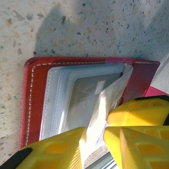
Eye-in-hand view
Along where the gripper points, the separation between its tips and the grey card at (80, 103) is 15 millimeters.
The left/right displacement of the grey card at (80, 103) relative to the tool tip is 16 millimeters left.
